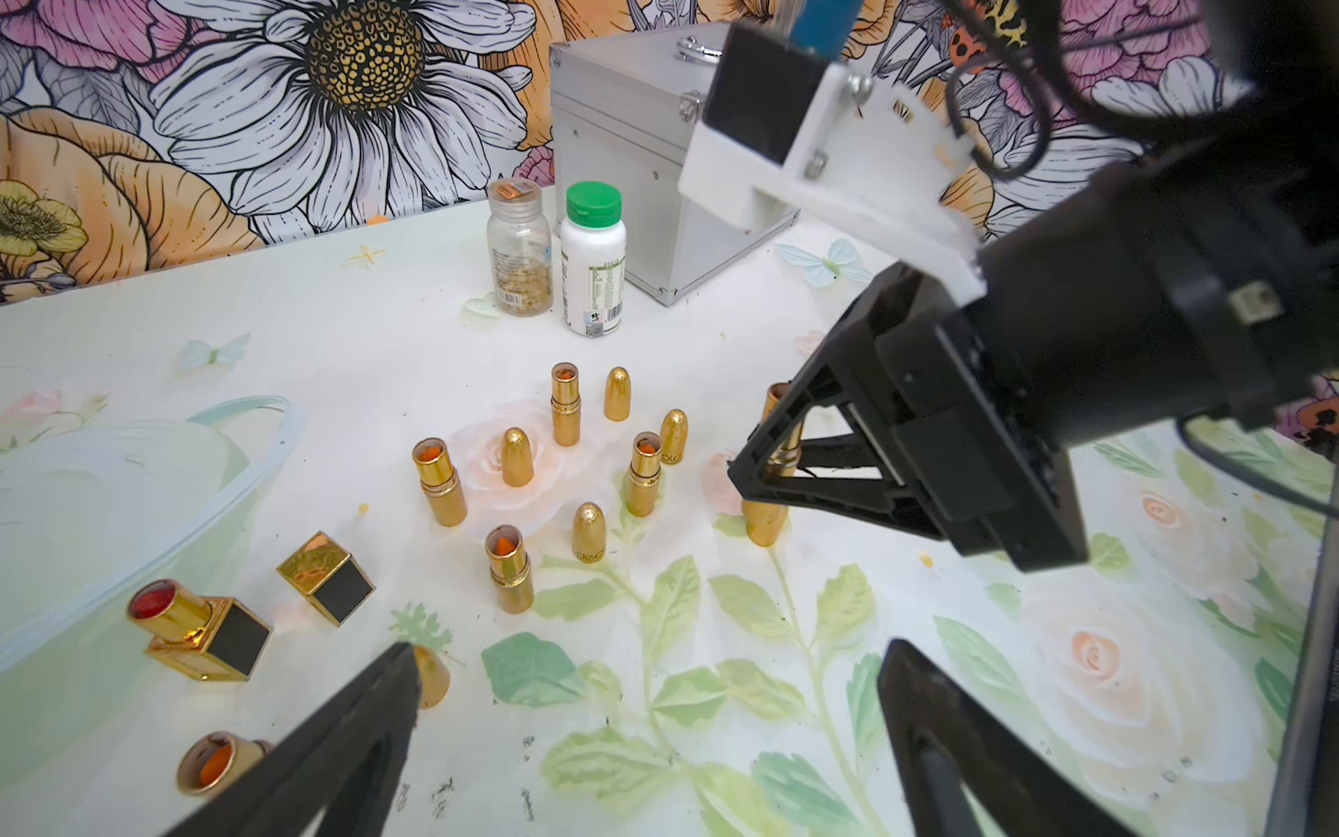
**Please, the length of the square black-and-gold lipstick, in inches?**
2.4

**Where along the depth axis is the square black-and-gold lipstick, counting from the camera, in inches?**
7.8

